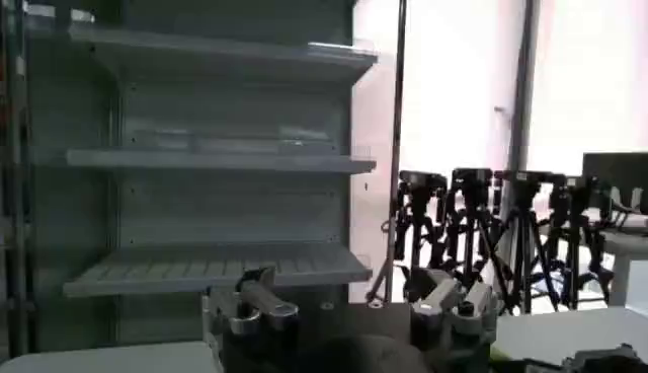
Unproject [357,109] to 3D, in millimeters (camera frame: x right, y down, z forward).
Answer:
(153, -376, 1557)

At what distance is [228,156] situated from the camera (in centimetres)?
98.4

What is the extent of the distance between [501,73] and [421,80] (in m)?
0.51

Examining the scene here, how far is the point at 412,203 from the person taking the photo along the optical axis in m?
1.30

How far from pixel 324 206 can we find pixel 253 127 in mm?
441

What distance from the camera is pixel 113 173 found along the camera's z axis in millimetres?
1219

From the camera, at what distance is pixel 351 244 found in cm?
150.1

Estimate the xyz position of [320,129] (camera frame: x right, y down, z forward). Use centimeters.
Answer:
(-1.9, -26.4, 143.7)

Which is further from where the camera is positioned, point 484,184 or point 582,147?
point 582,147

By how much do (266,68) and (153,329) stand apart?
1.07 meters

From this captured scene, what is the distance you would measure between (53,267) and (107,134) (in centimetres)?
50.6

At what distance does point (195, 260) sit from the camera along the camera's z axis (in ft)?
3.75

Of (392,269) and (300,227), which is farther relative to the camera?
(300,227)

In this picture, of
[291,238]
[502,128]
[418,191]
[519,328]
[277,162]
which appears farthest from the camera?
[502,128]

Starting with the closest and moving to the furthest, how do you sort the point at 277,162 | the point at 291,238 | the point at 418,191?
1. the point at 277,162
2. the point at 418,191
3. the point at 291,238

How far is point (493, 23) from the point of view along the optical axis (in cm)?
182.1

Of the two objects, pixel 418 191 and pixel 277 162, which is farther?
pixel 418 191

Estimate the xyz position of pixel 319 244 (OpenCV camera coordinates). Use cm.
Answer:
(-2.3, 22.3, 138.4)

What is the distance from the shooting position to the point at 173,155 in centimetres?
94.5

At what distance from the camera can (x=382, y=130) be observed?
1.65 meters

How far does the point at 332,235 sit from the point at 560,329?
921 mm

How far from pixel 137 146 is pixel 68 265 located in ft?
1.59

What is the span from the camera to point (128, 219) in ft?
4.13
